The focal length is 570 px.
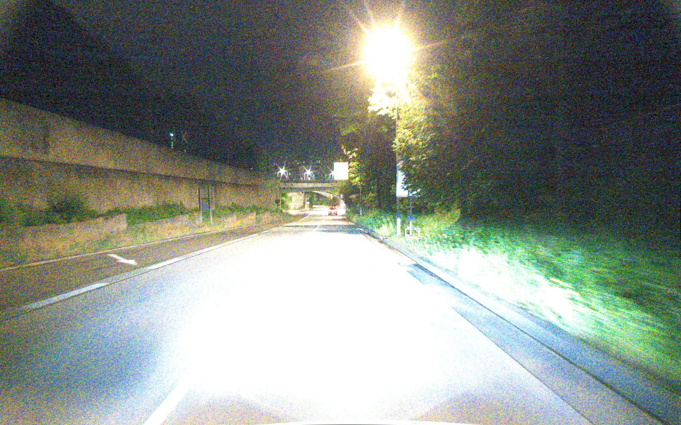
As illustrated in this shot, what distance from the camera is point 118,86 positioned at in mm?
54025

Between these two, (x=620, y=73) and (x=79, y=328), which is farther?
(x=620, y=73)

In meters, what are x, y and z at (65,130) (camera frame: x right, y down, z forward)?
(-12.36, -3.32, 25.21)

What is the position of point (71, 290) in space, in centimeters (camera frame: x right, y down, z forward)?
(-520, 147, 1085)

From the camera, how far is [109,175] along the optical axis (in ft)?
97.1

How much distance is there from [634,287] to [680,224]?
145 centimetres

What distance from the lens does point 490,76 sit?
14.2 m

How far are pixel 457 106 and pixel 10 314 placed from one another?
554 inches

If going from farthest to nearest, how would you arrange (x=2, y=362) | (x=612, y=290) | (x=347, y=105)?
(x=347, y=105), (x=612, y=290), (x=2, y=362)

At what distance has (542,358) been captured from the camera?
6035mm

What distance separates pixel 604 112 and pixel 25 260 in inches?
1012

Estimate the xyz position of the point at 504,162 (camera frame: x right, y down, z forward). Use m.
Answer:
(5.14, -1.43, 18.54)

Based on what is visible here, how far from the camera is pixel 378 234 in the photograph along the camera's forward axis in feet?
106

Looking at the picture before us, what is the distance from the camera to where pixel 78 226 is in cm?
2154

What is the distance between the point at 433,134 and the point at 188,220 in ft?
77.1

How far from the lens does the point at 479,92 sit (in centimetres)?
1529

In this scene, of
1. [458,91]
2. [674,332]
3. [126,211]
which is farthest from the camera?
[126,211]

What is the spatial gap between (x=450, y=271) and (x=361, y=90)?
29.7 meters

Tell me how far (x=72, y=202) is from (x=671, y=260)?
20.1m

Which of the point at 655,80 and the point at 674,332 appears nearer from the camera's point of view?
the point at 674,332

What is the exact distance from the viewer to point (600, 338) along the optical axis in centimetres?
586

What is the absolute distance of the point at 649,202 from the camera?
1031cm
